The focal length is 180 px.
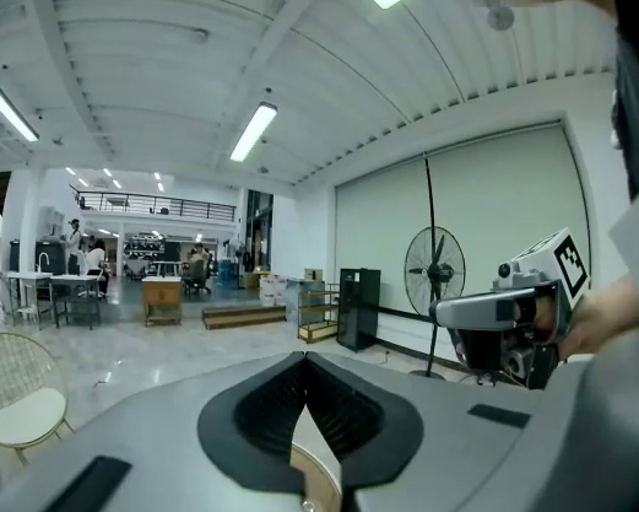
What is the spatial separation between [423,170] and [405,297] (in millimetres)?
1771

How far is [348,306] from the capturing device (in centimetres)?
238.8

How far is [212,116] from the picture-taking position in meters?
1.815

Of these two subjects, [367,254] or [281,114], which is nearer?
[281,114]

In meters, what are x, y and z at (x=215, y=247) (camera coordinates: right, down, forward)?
(-3.017, -0.260, 4.897)

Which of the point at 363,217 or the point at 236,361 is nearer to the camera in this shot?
the point at 236,361

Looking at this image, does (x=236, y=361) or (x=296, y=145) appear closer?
(x=236, y=361)

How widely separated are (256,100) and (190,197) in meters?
3.941

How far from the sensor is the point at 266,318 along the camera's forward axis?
128.13 inches

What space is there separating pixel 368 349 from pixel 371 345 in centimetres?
13.0

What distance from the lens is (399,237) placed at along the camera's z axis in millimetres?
2580

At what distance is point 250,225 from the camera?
5.205 m

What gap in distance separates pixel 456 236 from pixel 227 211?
5.380 meters

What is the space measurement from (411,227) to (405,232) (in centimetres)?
11.0

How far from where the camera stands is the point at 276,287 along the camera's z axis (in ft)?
12.533

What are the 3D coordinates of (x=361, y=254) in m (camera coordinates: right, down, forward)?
(0.699, -0.021, 3.092)

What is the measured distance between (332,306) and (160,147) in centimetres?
389.6

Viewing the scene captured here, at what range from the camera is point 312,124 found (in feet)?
7.194

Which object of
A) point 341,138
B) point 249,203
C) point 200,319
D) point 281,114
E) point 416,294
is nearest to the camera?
point 416,294

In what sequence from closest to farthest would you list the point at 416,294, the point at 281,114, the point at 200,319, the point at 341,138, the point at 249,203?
the point at 416,294 → the point at 281,114 → the point at 341,138 → the point at 200,319 → the point at 249,203

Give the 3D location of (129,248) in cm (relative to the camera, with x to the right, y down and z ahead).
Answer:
(-527.7, -23.4, 368.5)

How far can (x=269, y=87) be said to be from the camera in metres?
1.532

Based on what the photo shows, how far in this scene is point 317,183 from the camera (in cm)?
364.3
